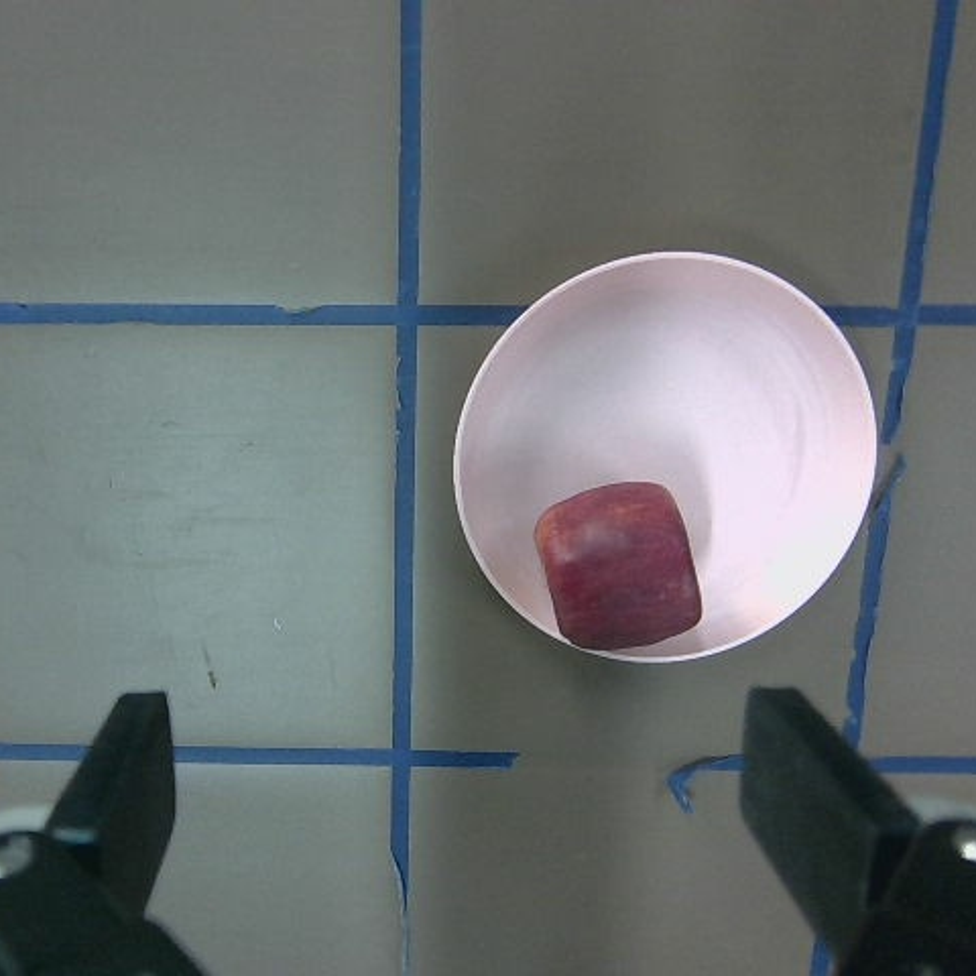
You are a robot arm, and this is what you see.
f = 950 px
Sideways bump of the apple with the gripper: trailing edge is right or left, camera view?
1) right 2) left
2
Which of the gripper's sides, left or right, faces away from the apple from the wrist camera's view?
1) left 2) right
1
